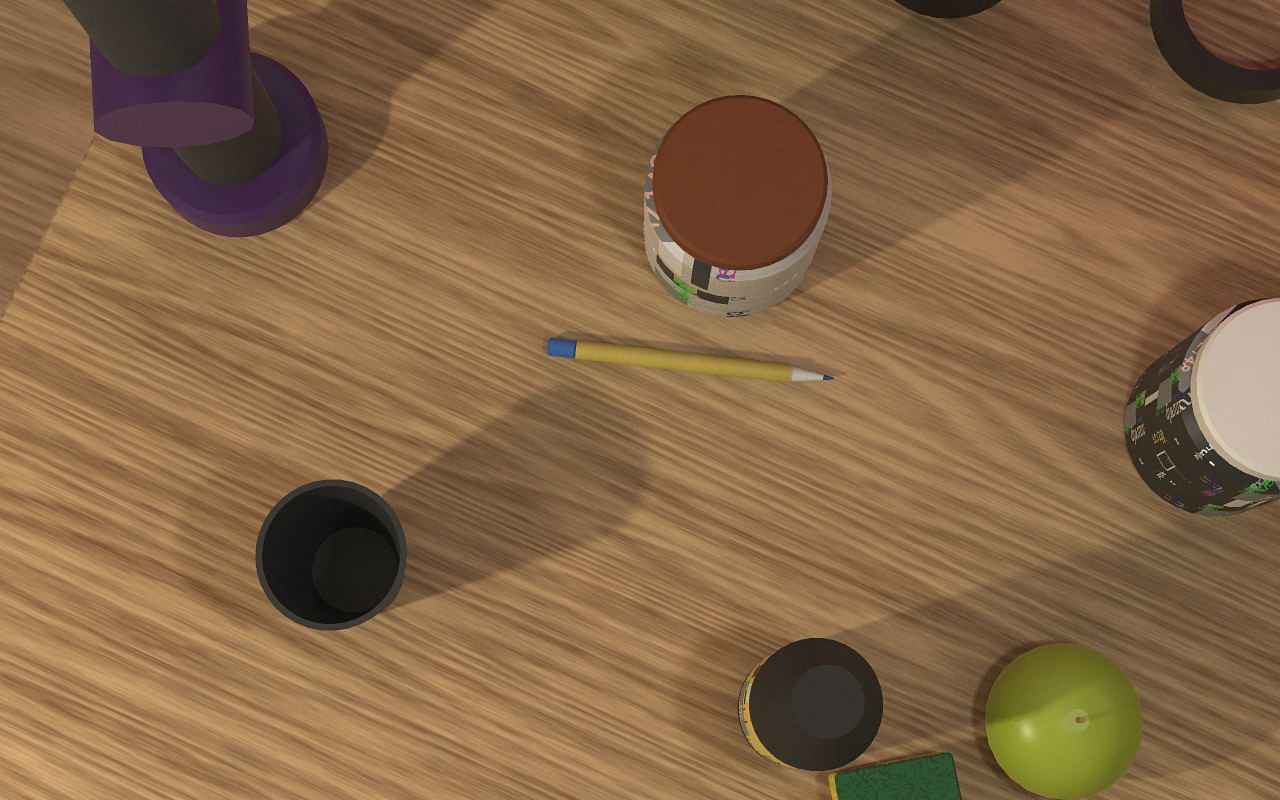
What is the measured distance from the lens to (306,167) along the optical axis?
1083 millimetres

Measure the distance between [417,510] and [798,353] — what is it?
0.669 feet

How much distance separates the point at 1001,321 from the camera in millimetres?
1107

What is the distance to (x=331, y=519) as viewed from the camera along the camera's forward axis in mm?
1061

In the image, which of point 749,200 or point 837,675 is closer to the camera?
point 837,675

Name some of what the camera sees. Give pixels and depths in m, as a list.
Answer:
- cup (331, 555): 1.083 m
- pen (680, 361): 1.094 m

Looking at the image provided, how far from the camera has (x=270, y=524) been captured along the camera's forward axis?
100.0cm

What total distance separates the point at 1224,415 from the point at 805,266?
213 millimetres

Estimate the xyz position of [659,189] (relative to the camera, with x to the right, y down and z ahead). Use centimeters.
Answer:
(0.9, -9.5, 100.2)

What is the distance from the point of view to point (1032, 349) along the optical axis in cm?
110.5

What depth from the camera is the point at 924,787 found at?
1.034 metres

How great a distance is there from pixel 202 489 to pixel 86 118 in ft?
3.329

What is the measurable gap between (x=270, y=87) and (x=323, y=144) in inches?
1.48

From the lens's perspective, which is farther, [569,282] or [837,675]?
[569,282]

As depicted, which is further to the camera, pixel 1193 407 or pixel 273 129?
pixel 273 129

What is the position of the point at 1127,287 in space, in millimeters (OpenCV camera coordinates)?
(244, -56, 1110)

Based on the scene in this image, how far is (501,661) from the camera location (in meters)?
1.080

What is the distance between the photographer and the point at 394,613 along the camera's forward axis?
3.554 feet
